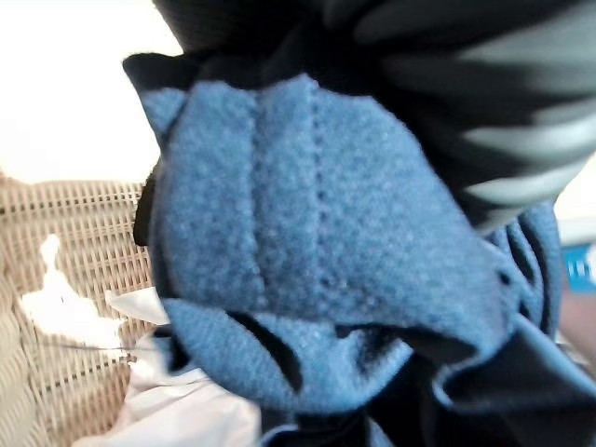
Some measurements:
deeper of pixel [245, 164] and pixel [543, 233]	pixel [543, 233]
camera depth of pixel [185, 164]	2.2 inches
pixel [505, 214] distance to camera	2.5 inches
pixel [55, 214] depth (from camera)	8.9 inches
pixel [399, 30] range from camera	1.9 inches
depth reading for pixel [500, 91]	1.9 inches
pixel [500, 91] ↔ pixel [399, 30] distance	0.8 inches
